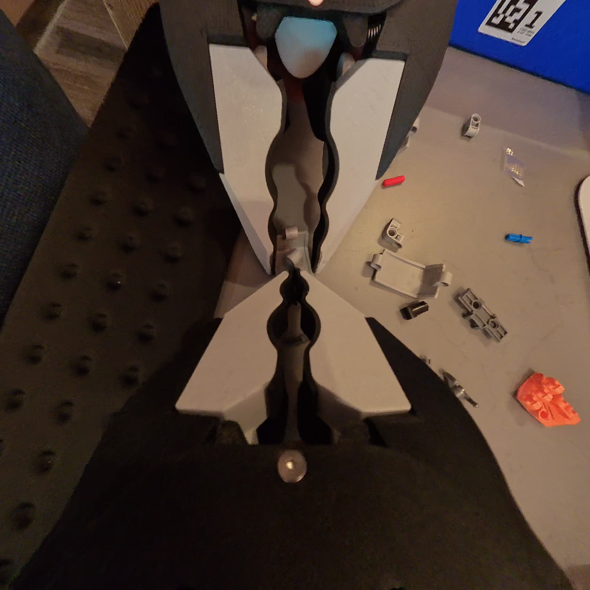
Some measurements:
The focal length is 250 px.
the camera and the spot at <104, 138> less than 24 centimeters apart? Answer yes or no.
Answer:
yes
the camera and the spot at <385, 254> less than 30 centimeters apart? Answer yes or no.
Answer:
yes
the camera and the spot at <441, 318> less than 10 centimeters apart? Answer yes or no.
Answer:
no
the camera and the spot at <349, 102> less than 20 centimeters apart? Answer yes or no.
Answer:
yes
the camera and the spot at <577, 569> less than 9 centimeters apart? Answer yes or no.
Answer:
no
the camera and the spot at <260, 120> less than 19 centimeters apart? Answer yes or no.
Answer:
yes
